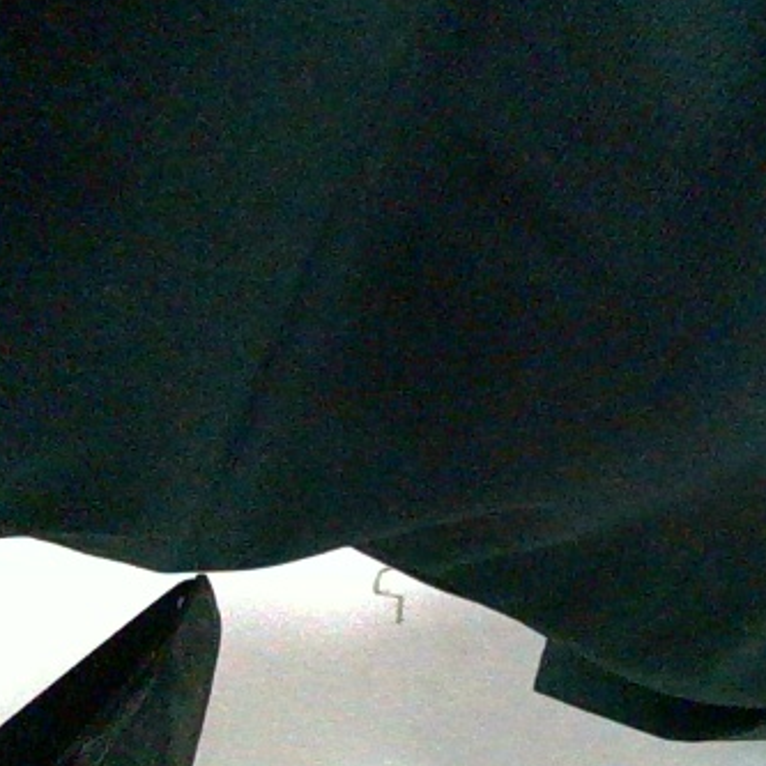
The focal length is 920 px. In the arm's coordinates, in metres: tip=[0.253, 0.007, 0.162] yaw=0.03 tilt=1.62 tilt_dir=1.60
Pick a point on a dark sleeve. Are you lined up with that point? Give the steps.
Dark sleeve: at (399, 178)
Spot straight below the gripper: (569, 588)
Offset right in the picture ≈ -0.018 m
Offset up in the picture ≈ 0.004 m
Picture right, in the arm's axes = (cos(yaw), sin(yaw)) = (cos(0.03), sin(0.03)) = (1.000, 0.030)
Picture up, in the arm's axes = (-sin(yaw), cos(yaw)) = (-0.030, 1.000)
Move = offset right × picture right + offset up × picture up = -0.018 × (1.000, 0.030) + 0.004 × (-0.030, 1.000) = (-0.018, 0.003) m
Goal = tip + move = (0.253, 0.007) + (-0.018, 0.003) = (0.235, 0.010) m
Length of the move = √((-0.018)² + 0.003²) = 0.018 m
Lined up (within 0.02 m)? 0.018 < 0.02, so yes
